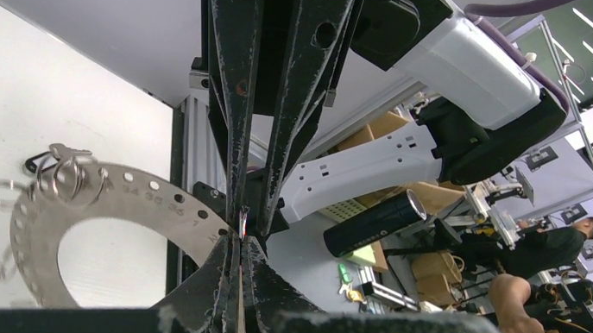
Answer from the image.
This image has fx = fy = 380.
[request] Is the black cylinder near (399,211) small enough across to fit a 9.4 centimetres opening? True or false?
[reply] true
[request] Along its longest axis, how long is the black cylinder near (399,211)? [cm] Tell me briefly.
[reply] 21.5 centimetres end to end.
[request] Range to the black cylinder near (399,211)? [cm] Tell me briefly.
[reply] 74.5 centimetres.
